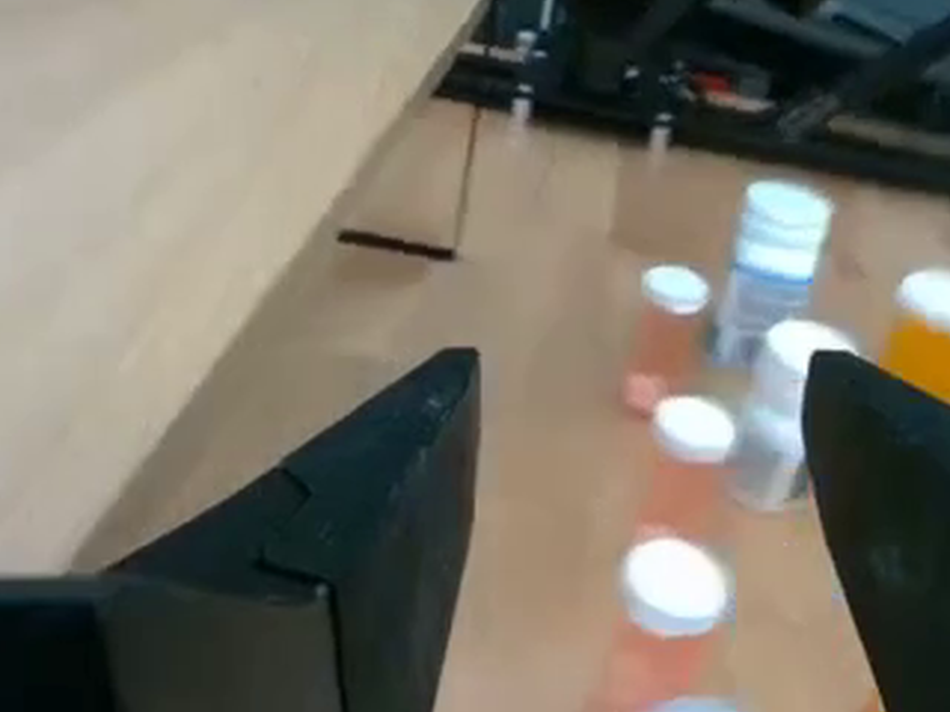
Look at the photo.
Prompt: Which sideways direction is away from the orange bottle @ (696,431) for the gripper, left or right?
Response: Left

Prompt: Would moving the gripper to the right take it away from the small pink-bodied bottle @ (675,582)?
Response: No

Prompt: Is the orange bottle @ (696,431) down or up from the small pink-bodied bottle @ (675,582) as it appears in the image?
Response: Up

